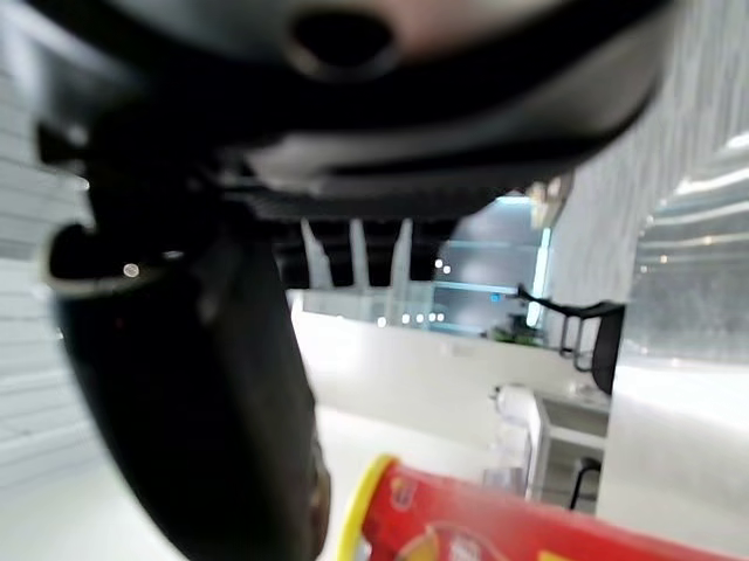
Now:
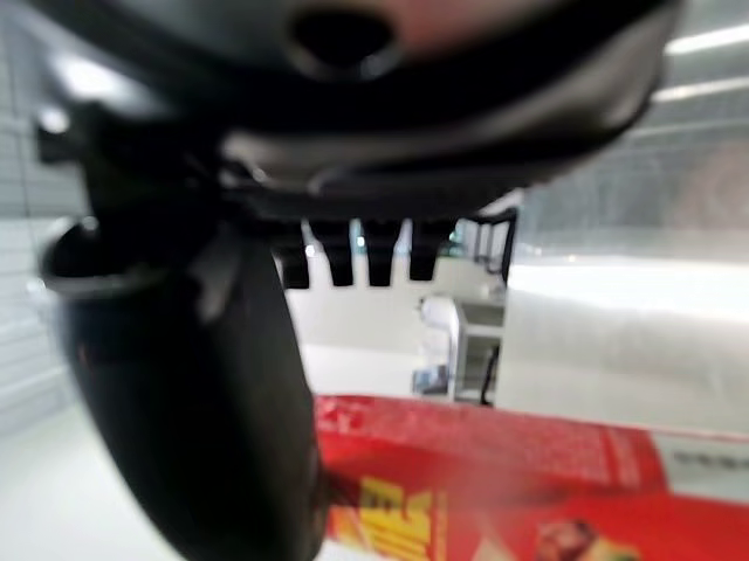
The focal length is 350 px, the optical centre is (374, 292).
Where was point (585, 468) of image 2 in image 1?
out of view
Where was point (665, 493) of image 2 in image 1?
out of view
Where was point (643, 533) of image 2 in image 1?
out of view
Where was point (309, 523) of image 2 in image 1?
on the gripper
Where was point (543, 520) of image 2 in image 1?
out of view
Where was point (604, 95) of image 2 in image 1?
on the gripper
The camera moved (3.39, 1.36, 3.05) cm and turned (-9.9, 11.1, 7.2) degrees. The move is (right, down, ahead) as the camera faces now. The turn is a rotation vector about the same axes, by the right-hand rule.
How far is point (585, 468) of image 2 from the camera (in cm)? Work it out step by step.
Match in image 1: out of view, so can't triangulate
Estimated depth: about 10.9 cm
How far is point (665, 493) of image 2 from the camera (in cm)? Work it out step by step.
Match in image 1: out of view, so can't triangulate
Estimated depth: about 10.0 cm
